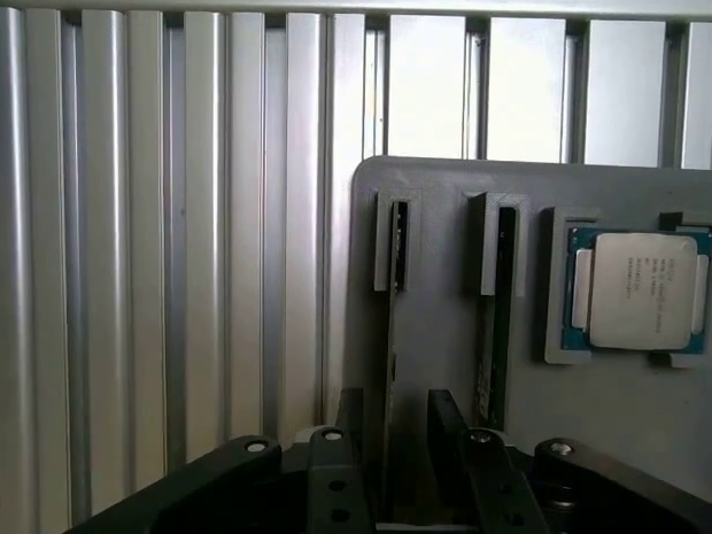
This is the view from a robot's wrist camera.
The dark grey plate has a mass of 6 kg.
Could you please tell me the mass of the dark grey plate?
6 kg

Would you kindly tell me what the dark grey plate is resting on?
The dark grey plate is resting on a grooved, silvery metal surface.

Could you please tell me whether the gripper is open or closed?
The gripper is open, with a gap between its fingers.

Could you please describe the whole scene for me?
A black gripper reaches in from the bottom of the view over a dark grey plate with raised holders. The holders contain thin upright boards and a square computer processor. Beneath the plate is a silvery, grooved metal surface.

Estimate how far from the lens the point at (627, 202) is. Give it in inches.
6.9 inches.

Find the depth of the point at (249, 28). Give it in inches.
7.2 inches.

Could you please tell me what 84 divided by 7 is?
84 divided by 7 is 12.

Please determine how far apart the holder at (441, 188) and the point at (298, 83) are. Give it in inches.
2.8 inches.

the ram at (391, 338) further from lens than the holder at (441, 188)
No.

